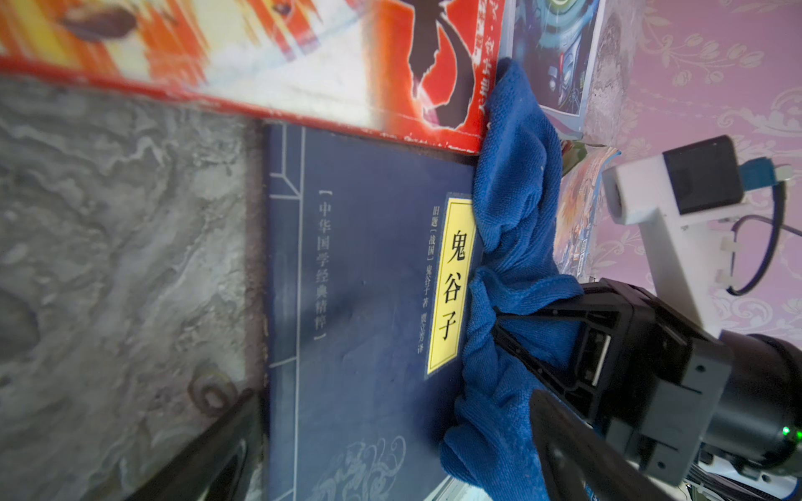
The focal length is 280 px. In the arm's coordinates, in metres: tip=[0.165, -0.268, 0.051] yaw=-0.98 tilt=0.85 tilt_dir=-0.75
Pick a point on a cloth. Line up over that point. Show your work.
Cloth: pixel (488, 454)
Going straight down, the gripper lands at: (343, 363)
Error right in the picture ≈ 0.061 m
Error up in the picture ≈ -0.070 m
Picture right, in the arm's axes = (cos(yaw), sin(yaw)) = (cos(-0.98), sin(-0.98)) = (0.557, -0.830)
Picture up, in the arm's axes = (-sin(yaw), cos(yaw)) = (0.830, 0.557)
Move = error right × picture right + error up × picture up = 0.061 × (0.557, -0.830) + (-0.070) × (0.830, 0.557) = (-0.024, -0.090) m
New position = tip + move = (0.165, -0.268) + (-0.024, -0.090) = (0.141, -0.358) m
Distance to move = √((-0.024)² + (-0.090)²) = 0.093 m
Lined up to begin with (within 0.02 m)? 0.093 ≥ 0.02, so no
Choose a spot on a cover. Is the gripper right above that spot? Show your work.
Cover: pixel (374, 246)
Going straight down, the gripper lands at: (343, 363)
Error right in the picture ≈ 0.019 m
Error up in the picture ≈ 0.043 m
Picture right, in the arm's axes = (cos(yaw), sin(yaw)) = (cos(-0.98), sin(-0.98)) = (0.557, -0.830)
Picture up, in the arm's axes = (-sin(yaw), cos(yaw)) = (0.830, 0.557)
Move = error right × picture right + error up × picture up = 0.019 × (0.557, -0.830) + 0.043 × (0.830, 0.557) = (0.046, 0.008) m
New position = tip + move = (0.165, -0.268) + (0.046, 0.008) = (0.211, -0.260) m
Distance to move = √(0.046² + 0.008²) = 0.047 m
Lined up (within 0.02 m)? 0.047 ≥ 0.02, so no
